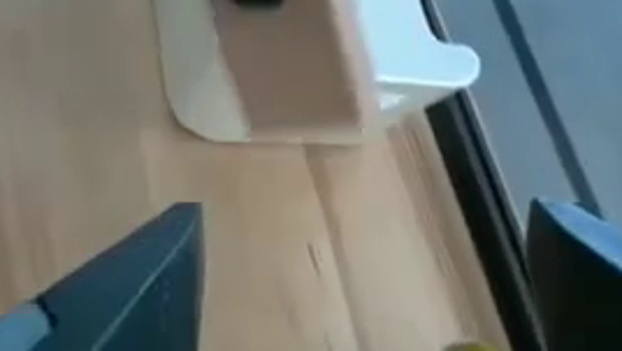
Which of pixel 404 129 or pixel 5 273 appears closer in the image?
pixel 5 273

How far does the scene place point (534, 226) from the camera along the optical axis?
0.344 ft

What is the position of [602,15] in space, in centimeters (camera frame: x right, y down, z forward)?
(97.4, -53.7, 248.0)

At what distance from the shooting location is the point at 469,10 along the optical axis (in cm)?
212.0

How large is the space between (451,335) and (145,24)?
0.746 ft

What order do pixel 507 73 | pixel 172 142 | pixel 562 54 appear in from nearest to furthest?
pixel 172 142 < pixel 507 73 < pixel 562 54

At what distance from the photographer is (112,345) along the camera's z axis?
7.0 centimetres

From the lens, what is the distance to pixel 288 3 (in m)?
0.17

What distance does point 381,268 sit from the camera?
399 millimetres

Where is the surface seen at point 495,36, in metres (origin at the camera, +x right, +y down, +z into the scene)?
(0.527, -0.399, 2.126)

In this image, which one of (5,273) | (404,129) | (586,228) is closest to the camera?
(586,228)

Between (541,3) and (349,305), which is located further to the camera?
(541,3)

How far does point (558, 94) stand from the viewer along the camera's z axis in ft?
7.13

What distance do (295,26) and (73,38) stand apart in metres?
0.22

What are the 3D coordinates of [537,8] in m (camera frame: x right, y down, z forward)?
(0.702, -0.520, 2.300)

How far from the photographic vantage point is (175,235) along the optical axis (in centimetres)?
9.4

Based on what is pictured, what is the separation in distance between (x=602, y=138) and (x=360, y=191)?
1.97m

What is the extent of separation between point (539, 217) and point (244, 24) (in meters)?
0.09

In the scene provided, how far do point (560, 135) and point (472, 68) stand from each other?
182.7 cm

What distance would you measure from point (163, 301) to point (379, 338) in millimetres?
307

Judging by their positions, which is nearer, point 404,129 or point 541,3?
point 404,129

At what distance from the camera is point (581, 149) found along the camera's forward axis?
2.12 m

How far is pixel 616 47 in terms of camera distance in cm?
243.9
